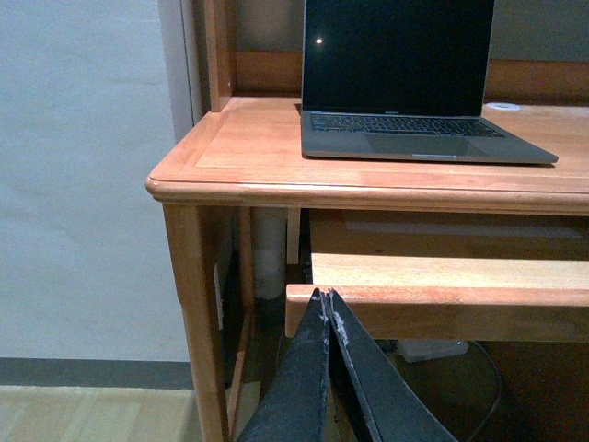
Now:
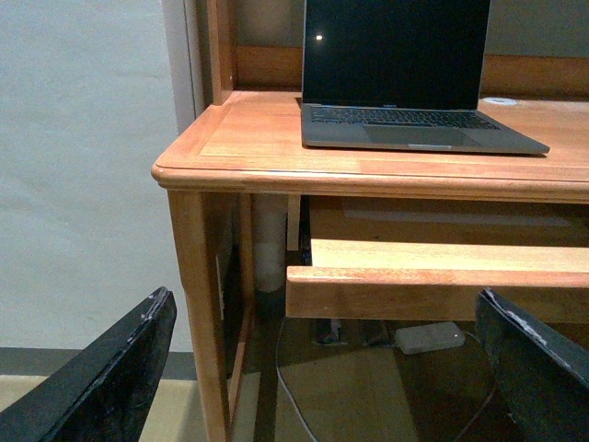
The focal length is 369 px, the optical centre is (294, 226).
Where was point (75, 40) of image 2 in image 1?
[69, 47]
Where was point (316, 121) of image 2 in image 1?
[316, 129]
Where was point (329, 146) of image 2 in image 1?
[329, 156]
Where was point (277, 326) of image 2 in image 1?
[277, 333]
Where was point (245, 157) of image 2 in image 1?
[242, 169]
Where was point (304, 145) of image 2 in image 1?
[303, 156]
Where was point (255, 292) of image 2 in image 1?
[255, 299]
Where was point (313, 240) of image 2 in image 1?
[313, 255]
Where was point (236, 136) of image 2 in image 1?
[233, 146]
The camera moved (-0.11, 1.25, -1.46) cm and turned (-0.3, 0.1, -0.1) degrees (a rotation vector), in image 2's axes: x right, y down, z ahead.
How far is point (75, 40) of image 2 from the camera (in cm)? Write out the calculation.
Same point in image 1: (69, 47)
Lens distortion: small
Corrected for the turn = (69, 47) rotated by (0.3, -0.1, 0.1) degrees = (68, 44)
Parallax in x = 68 - 75 = -7 px, too small to triangulate
Estimated depth ≈ 57.3 cm
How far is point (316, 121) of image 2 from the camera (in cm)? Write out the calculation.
Same point in image 1: (316, 129)
Lens distortion: small
Corrected for the turn = (316, 129) rotated by (0.3, -0.1, 0.1) degrees = (316, 127)
Parallax in y = 127 - 121 = 6 px, too small to triangulate
Estimated depth ≈ 53.1 cm
